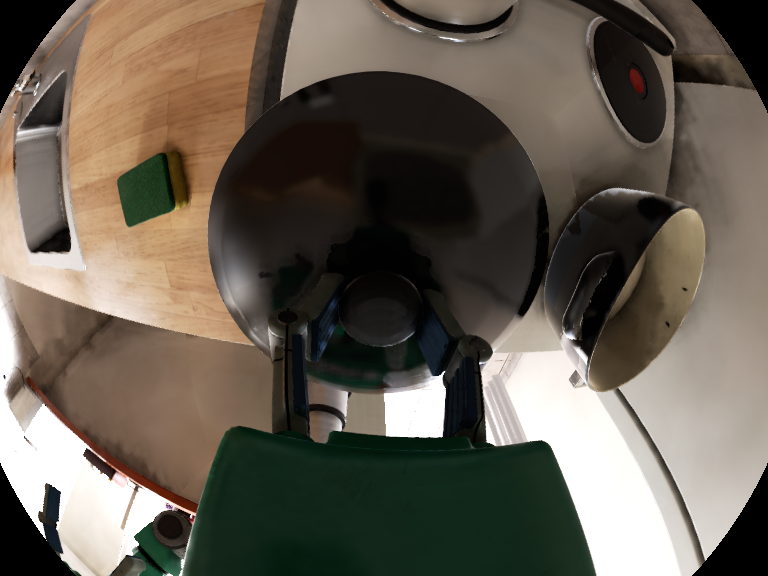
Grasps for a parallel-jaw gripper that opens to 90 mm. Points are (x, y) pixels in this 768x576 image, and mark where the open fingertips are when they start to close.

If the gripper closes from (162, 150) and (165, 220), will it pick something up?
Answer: Yes

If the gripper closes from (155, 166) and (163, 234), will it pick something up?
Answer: No

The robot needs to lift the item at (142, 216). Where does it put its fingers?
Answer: [[149, 154], [163, 223]]

